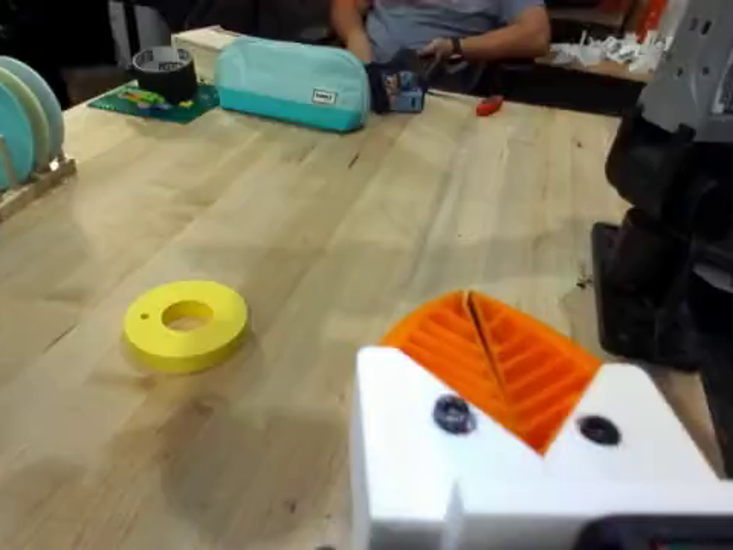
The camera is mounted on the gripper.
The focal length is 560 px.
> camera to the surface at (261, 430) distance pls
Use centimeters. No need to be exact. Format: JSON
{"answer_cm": 35}
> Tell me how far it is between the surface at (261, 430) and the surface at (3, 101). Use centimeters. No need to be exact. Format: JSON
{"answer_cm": 41}
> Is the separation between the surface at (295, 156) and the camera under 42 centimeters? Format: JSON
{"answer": false}
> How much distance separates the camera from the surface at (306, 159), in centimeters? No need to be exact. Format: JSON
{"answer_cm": 69}
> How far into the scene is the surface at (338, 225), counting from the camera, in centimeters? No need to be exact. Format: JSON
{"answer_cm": 56}
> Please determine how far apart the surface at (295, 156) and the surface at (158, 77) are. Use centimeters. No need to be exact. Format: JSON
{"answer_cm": 24}
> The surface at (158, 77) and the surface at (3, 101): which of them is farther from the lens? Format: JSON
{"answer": "surface at (158, 77)"}
